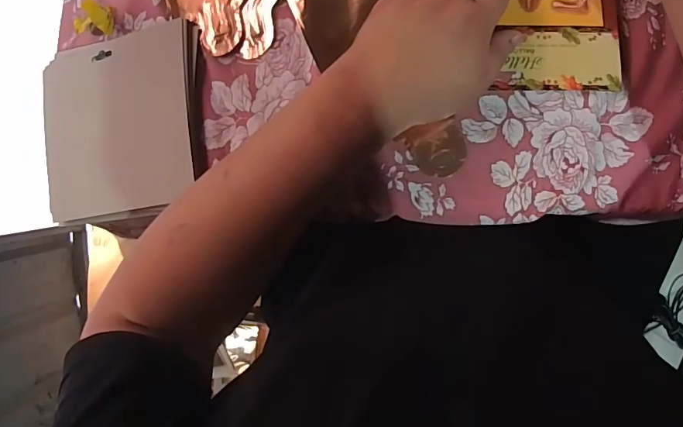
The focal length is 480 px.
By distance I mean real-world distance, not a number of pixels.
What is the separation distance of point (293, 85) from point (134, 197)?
185mm

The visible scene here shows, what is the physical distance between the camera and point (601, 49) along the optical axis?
0.327 metres

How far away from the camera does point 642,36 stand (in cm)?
32.6

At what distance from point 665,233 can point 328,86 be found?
0.531 metres

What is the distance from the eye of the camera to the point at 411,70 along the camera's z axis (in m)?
0.304

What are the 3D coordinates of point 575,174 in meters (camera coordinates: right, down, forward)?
(0.187, -0.031, 0.349)

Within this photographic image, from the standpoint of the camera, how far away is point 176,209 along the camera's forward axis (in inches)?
12.57

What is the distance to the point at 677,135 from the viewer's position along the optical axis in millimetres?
328

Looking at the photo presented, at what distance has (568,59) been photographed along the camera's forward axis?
337 mm

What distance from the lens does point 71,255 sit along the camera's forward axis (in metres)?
1.344

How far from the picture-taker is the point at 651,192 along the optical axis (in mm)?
336

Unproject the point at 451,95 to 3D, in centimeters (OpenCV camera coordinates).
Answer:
(7.5, -8.2, 31.7)

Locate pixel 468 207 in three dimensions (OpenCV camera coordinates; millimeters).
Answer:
(102, -4, 375)

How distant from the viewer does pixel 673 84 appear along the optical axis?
0.324 meters
